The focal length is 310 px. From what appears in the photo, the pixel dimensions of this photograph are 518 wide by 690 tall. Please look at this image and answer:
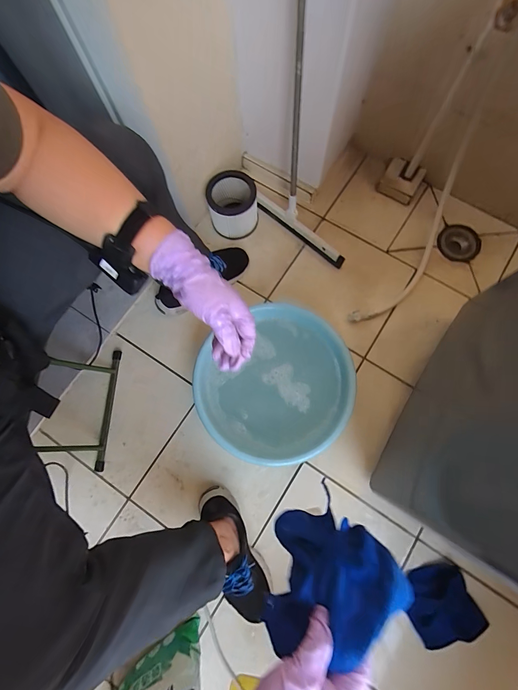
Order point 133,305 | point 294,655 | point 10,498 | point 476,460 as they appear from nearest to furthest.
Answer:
point 294,655 → point 10,498 → point 476,460 → point 133,305

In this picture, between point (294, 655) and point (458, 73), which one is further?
point (458, 73)

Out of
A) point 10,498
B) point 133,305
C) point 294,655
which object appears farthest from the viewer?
point 133,305

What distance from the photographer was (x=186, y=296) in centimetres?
35.2

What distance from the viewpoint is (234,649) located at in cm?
67.5

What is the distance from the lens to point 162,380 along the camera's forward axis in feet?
2.649

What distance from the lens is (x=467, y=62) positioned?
0.628 meters

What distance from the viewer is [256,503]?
738 millimetres

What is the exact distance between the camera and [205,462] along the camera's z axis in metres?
0.767

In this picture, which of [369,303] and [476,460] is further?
[369,303]

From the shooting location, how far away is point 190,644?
647mm

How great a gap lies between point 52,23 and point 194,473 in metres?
0.817

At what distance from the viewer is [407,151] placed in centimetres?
86.5

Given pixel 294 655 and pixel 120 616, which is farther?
pixel 120 616

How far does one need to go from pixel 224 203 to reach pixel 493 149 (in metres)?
0.701

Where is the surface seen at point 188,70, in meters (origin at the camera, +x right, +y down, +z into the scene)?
(-0.170, -0.662, 0.761)

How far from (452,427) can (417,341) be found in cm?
23.1

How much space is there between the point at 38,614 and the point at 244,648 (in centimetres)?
53.7

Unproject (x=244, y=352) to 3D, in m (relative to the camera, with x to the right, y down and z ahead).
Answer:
(-0.019, 0.009, 0.394)

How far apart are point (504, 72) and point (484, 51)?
9.4 cm

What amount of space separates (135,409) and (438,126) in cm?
104.1

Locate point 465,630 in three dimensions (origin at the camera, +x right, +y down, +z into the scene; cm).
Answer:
(42.6, 58.8, 65.0)

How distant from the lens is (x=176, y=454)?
2.534 ft
